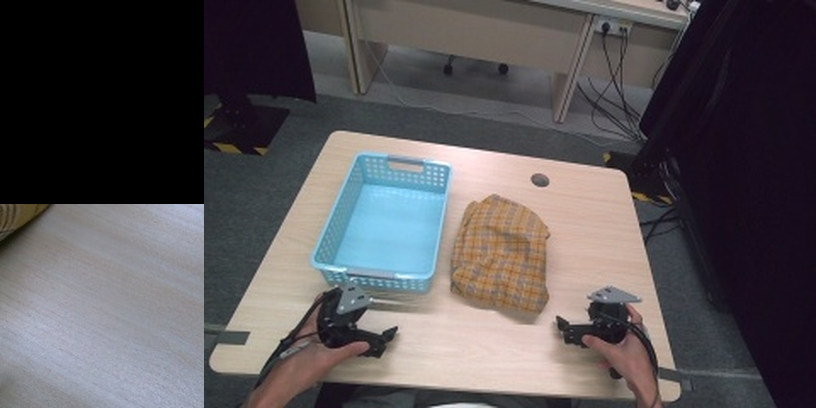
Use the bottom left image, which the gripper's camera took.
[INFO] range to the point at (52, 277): 12 centimeters
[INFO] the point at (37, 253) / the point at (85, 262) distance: 2 centimeters
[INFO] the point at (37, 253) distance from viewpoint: 12 centimeters
